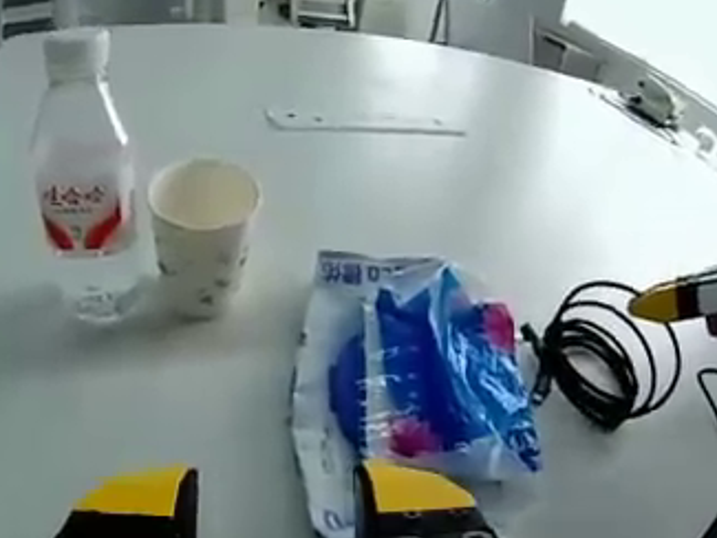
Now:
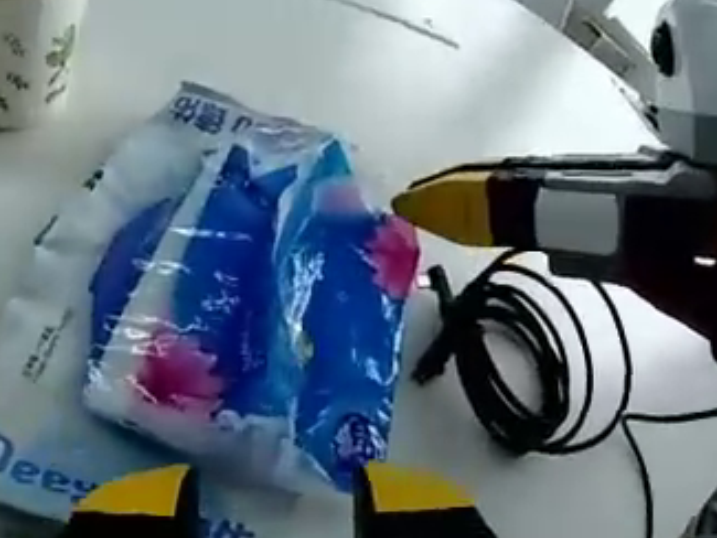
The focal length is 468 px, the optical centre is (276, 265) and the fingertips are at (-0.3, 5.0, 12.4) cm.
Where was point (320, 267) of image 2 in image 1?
[467, 350]
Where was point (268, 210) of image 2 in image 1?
[421, 325]
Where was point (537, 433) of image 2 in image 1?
[623, 408]
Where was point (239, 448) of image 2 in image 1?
[467, 461]
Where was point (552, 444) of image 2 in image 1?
[637, 410]
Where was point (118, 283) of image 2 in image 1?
[353, 399]
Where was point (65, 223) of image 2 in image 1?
[302, 374]
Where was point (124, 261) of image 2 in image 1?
[350, 385]
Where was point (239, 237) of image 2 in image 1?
[411, 348]
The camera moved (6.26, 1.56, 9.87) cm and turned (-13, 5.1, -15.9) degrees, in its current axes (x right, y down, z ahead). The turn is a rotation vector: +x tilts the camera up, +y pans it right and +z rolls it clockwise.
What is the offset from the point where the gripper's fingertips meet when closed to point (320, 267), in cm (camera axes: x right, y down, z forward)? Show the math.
In image 1: (467, 350)
Lens distortion: too large to triangulate
Depth ≈ 18.2 cm
Right of the camera = (x - centre x) × depth / focal length = (320 - 276) × 18.2 / 468 = 1.7 cm
Down from the camera = (y - centre y) × depth / focal length = (267 - 265) × 18.2 / 468 = 0.1 cm
From the fingertips = (right, down, depth) - fingertips = (1.7, 0.1, 18.2) - (-0.3, 5.0, 12.4) = (2.0, -4.9, 5.8) cm
Between the fingers? no
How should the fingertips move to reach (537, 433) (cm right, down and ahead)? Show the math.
In image 1: (623, 408)
Lens distortion: too large to triangulate
Depth ≈ 19.4 cm
Right of the camera ≈ 12.9 cm
Down from the camera ≈ 8.3 cm
From the fingertips = (right, down, depth) - fingertips = (12.9, 8.3, 19.4) - (-0.3, 5.0, 12.4) = (13.2, 3.3, 7.0) cm
Between the fingers? no
